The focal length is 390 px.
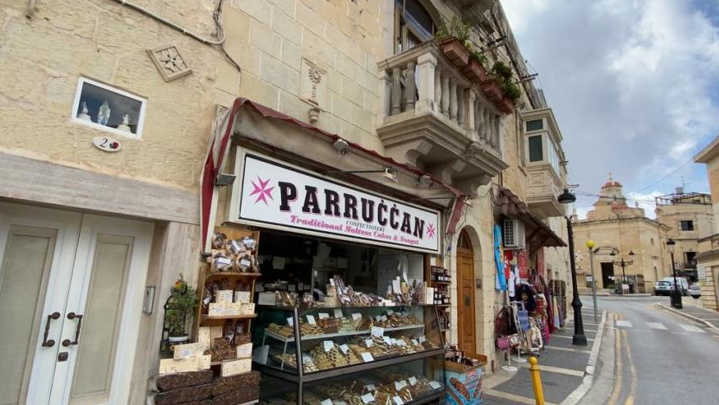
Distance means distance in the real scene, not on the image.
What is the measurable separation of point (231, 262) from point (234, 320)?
2.17 feet

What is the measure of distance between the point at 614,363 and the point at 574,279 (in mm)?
4318

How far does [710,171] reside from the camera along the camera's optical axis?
29583 mm

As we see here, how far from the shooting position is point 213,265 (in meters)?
4.19

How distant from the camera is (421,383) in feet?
21.0

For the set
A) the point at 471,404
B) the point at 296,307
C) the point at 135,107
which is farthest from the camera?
the point at 471,404

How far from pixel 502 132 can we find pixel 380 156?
4.59 metres

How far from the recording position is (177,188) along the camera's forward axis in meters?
4.10

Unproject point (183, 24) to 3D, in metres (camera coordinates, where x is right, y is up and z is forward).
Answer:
(-1.98, 2.01, 4.38)

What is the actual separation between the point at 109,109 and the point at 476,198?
8093 millimetres

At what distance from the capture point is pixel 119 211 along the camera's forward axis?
11.9 feet

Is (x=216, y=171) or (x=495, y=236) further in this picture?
(x=495, y=236)

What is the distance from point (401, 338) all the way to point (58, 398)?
4.50 meters

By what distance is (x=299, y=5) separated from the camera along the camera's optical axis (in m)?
5.92

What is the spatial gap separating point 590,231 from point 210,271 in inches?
2487

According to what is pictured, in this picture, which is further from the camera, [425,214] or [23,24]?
[425,214]

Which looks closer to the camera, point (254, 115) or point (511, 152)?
point (254, 115)

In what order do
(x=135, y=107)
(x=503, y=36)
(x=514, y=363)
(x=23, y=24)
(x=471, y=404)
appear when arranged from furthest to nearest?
(x=503, y=36)
(x=514, y=363)
(x=471, y=404)
(x=135, y=107)
(x=23, y=24)

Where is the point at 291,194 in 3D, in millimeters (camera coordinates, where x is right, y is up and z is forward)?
(-879, 107, 5020)

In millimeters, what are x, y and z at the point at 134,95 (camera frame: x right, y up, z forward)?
(-2245, 1069, 3906)

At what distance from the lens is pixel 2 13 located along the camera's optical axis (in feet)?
10.6

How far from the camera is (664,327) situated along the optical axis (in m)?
17.9

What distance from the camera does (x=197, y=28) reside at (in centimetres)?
452
